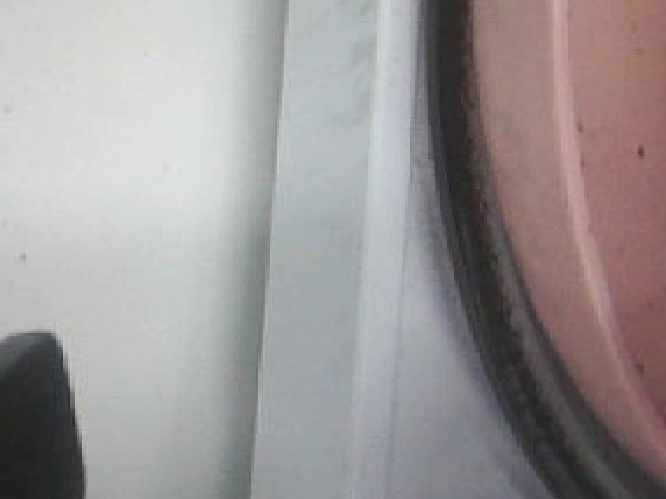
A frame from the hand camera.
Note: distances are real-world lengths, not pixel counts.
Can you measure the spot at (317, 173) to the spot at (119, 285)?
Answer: Approx. 4.3 cm.
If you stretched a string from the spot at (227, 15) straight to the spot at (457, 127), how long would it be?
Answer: Approx. 5.2 cm.
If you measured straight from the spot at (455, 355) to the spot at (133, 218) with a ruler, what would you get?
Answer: Approx. 5.7 cm.
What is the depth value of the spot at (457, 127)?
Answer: Approx. 17.1 cm.
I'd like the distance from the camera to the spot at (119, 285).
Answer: Approx. 19.6 cm.
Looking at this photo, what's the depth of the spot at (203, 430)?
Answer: Approx. 21.0 cm.
